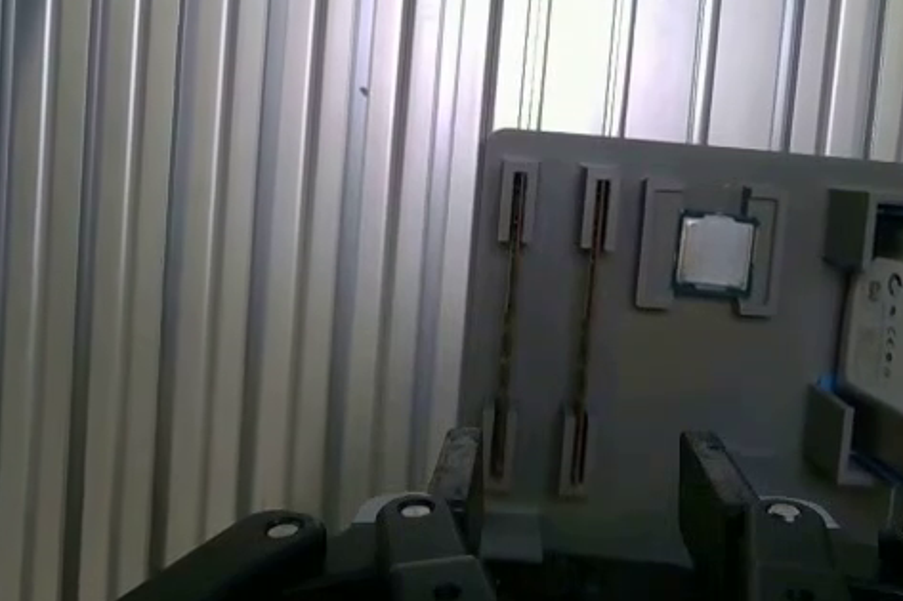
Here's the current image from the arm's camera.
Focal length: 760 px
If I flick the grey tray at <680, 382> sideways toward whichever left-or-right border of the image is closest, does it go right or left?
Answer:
right
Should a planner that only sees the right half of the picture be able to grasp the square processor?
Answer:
yes
